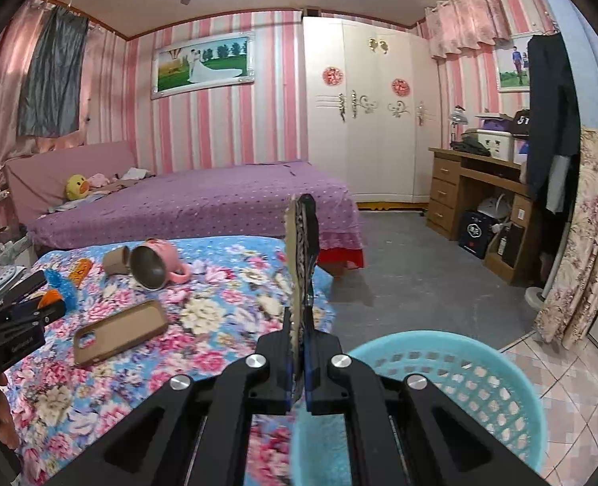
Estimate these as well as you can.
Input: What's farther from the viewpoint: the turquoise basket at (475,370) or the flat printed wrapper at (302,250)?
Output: turquoise basket
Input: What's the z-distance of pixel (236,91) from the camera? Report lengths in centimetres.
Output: 245.9
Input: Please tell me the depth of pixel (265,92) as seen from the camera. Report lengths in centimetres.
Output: 251.2
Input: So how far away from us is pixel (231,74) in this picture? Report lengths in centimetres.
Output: 234.7
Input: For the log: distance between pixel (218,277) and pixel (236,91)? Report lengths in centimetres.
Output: 287.0
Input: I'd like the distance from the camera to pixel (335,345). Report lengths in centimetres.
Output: 9.1
